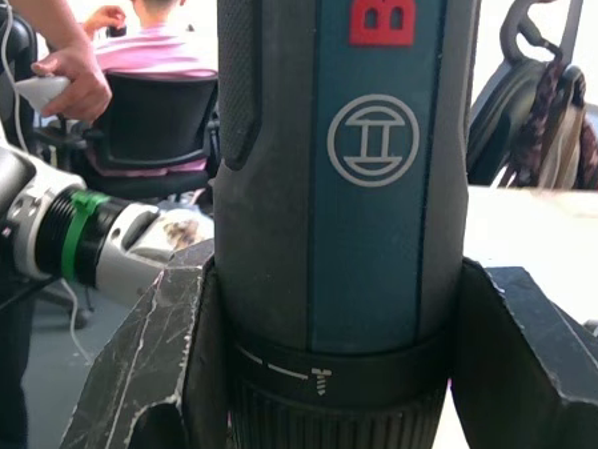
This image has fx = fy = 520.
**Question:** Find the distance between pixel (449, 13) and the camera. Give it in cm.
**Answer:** Maybe 6.2 centimetres.

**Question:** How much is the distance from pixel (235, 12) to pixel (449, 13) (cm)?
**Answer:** Looks like 2.7 centimetres.

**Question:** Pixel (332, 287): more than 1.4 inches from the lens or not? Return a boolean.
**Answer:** true

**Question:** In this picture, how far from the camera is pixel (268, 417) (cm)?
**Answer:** 8.2 centimetres from the camera.

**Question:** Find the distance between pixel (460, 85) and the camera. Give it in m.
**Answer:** About 0.066 metres.

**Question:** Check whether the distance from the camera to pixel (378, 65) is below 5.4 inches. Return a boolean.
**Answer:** true

